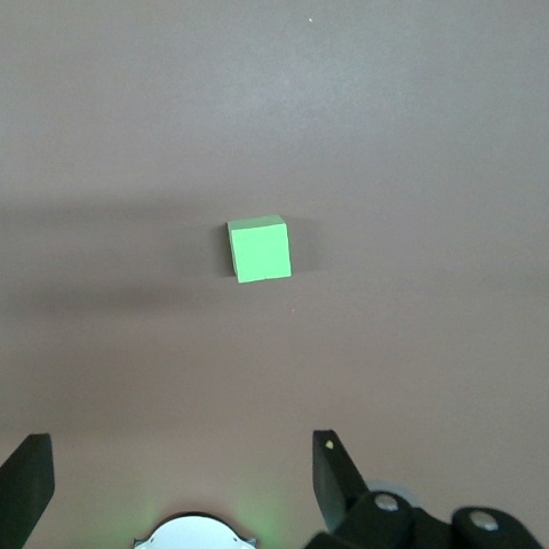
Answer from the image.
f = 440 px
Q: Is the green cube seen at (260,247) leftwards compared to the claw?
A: No.
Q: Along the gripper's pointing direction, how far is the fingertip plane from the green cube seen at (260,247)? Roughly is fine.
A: Around 32 cm forward.
